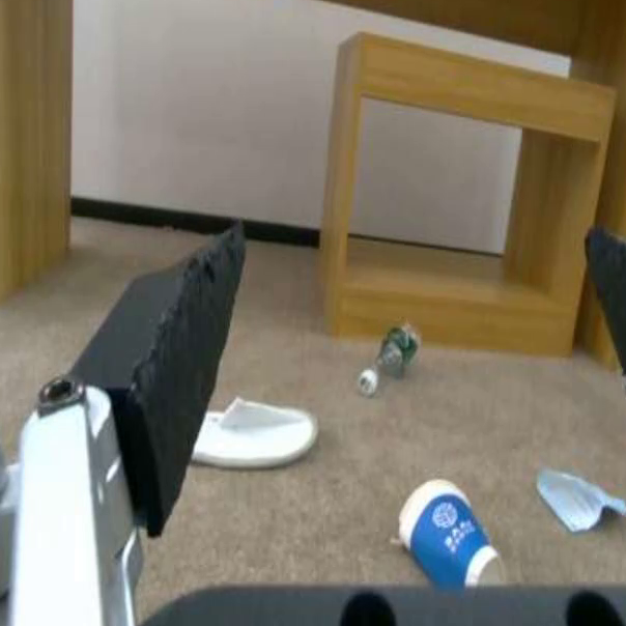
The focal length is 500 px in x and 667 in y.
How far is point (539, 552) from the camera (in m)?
0.632
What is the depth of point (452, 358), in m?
1.088
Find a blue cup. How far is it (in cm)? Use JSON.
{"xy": [444, 536], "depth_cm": 55.3}
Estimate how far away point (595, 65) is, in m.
1.310
